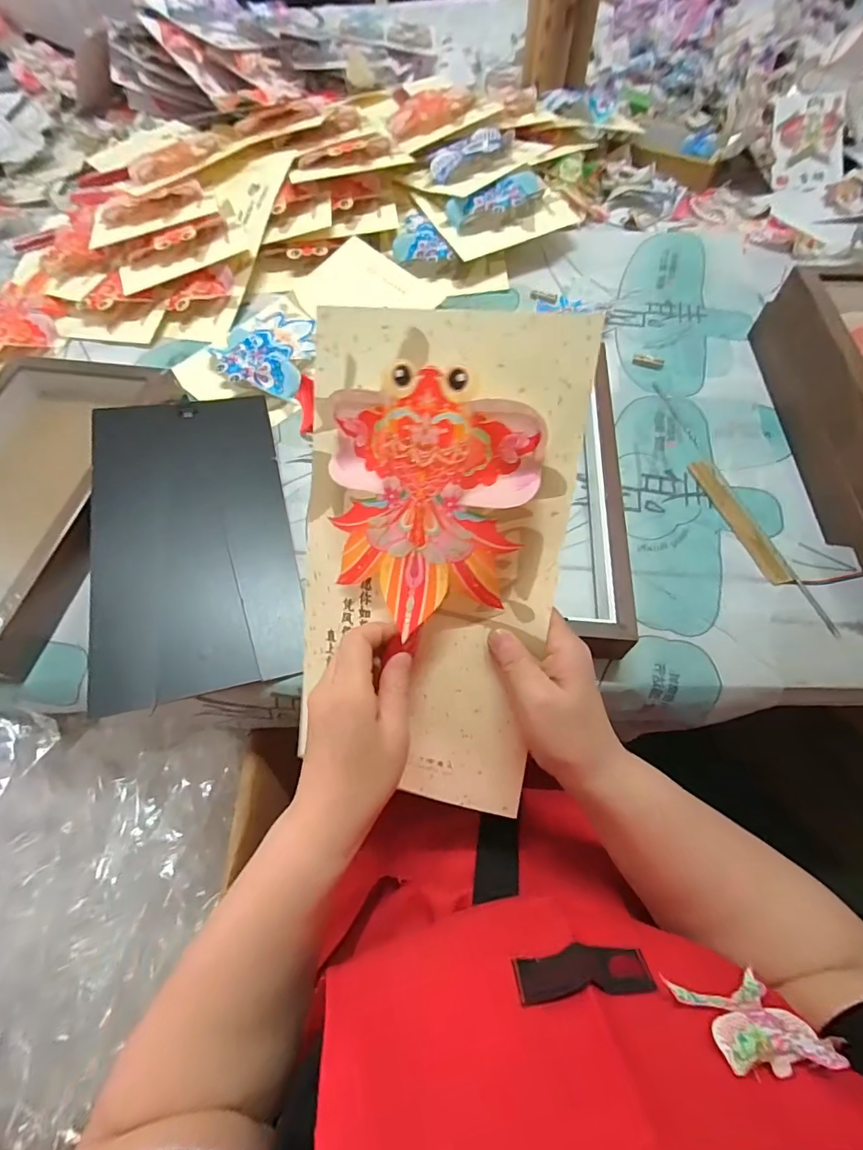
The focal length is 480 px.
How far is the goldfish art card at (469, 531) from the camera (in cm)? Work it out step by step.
Endpoints: (495, 313), (408, 793)
Physical size ~ 31.6 cm
Apparent size = sqrt((495 - 408)**2 + (793 - 313)**2) = 488 px
Distance = focal length * physical size / apparent size = 480 * 31.6 / 488 = 31.1 cm
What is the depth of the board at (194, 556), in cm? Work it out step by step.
Endpoints: (194, 402), (194, 696)
Physical size ~ 27.7 cm
Apparent size = 696 - 402 = 294 px
Distance = focal length * physical size / apparent size = 480 * 27.7 / 294 = 45.2 cm
